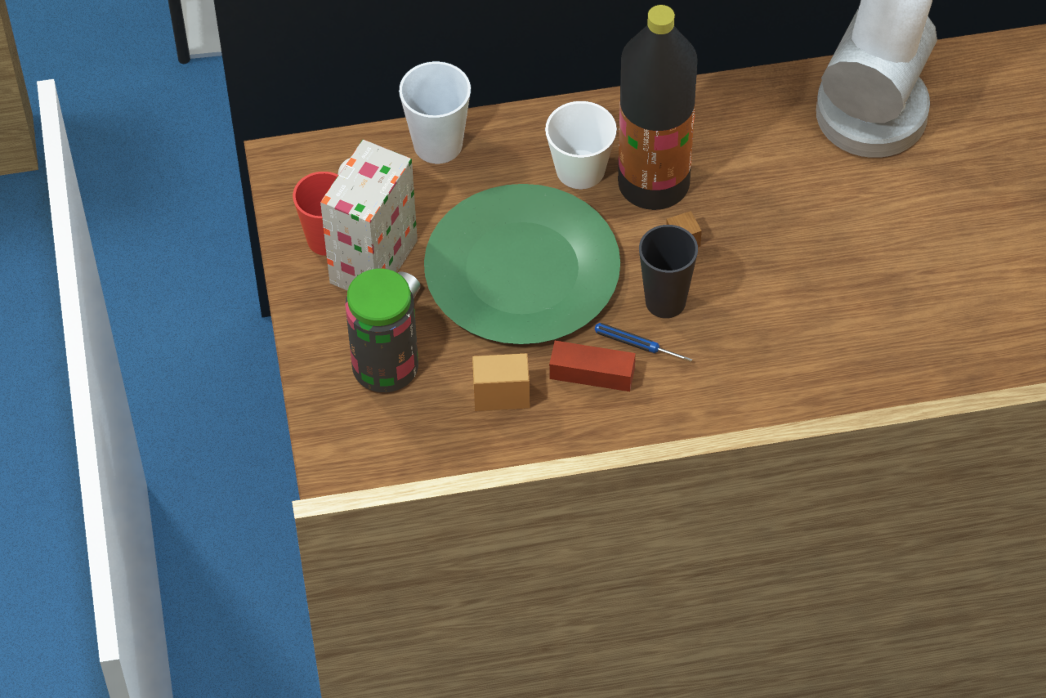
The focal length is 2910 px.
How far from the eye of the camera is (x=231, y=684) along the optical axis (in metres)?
4.05

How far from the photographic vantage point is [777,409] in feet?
11.05

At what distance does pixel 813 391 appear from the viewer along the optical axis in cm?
338.2

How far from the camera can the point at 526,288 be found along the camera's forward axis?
3.46m

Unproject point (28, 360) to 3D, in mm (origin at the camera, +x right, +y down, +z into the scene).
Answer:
(-739, 16, 4353)

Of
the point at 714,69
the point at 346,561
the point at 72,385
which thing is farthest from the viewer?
the point at 714,69

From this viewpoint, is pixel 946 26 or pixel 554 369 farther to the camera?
pixel 946 26

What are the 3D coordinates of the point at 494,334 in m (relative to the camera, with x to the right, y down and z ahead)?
(-0.033, -0.017, 3.414)

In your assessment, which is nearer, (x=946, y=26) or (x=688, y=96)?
(x=688, y=96)

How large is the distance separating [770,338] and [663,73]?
34.3 centimetres

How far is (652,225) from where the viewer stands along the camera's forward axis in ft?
11.54

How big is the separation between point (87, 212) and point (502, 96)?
80.0 centimetres

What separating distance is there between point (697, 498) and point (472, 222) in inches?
26.39

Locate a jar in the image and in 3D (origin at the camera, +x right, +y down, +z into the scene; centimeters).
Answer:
(382, 330), at (-15.9, -2.1, 327.5)

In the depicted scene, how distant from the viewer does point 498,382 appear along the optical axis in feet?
10.90

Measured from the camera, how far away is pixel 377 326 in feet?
10.74

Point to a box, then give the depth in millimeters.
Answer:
(369, 214), 3327 millimeters

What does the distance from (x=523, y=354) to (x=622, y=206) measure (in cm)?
28.7

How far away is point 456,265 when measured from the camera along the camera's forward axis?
3477 millimetres
